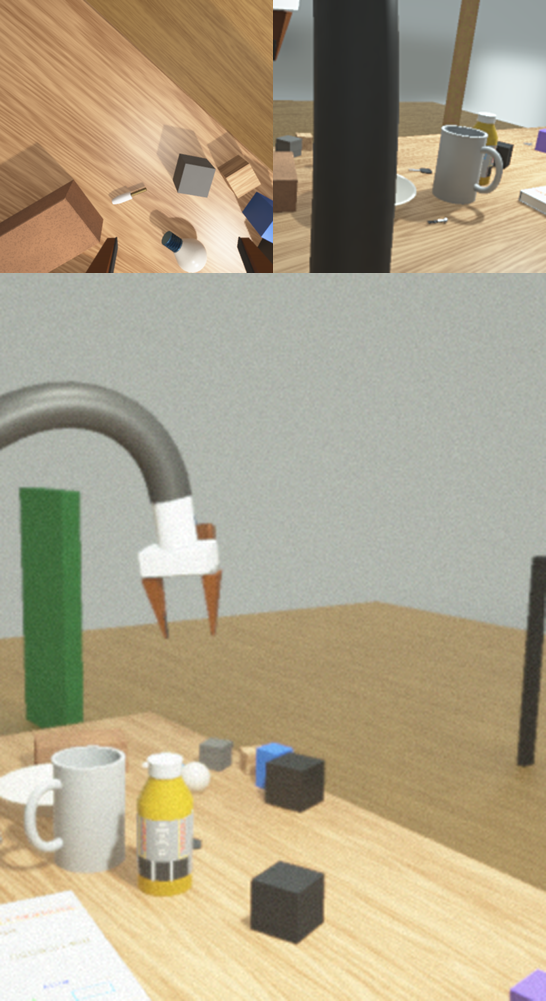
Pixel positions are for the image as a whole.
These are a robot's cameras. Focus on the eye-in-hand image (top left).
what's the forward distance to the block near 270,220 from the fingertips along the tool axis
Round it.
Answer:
~0.12 m
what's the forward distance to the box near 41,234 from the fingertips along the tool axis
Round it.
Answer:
~0.10 m
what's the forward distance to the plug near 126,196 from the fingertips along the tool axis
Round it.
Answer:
~0.14 m
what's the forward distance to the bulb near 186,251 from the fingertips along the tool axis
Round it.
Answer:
~0.12 m
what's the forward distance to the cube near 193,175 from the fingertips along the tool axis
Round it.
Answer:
~0.13 m
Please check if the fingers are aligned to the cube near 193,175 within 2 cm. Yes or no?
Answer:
no
